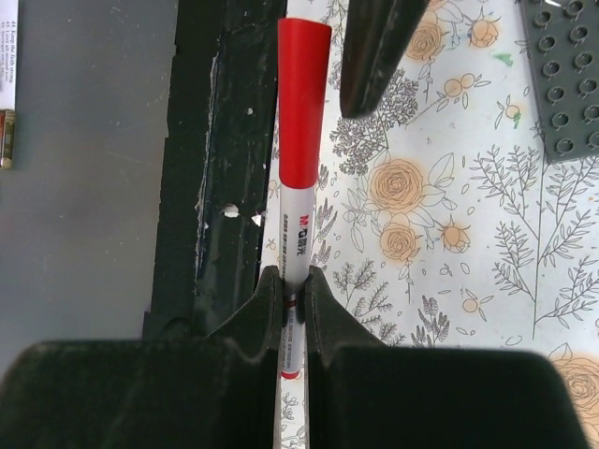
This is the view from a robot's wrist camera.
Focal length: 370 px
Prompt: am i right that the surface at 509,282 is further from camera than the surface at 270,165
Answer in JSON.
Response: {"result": false}

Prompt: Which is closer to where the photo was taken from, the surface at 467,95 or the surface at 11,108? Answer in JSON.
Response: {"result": "surface at 467,95"}

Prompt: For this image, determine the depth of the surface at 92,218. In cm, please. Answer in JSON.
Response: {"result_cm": 41.4}

